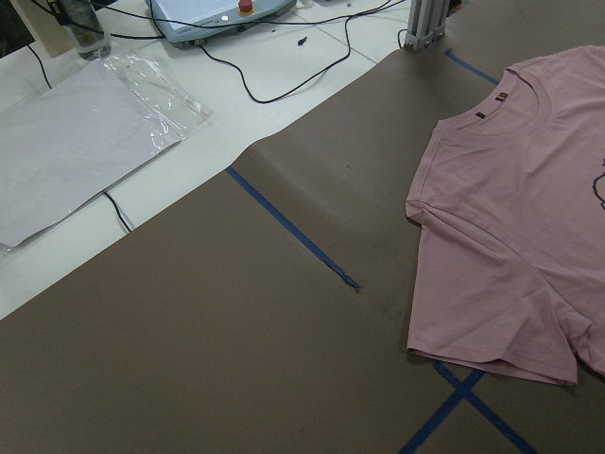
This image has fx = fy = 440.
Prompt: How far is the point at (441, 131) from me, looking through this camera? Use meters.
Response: 0.620 meters

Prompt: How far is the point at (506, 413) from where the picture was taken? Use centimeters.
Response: 42.1 centimeters

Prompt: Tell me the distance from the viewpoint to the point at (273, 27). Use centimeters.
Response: 95.4 centimeters

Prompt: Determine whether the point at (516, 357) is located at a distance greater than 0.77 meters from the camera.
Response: No

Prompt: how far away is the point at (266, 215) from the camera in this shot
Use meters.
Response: 0.563 meters

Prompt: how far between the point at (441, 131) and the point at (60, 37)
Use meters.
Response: 0.814 meters

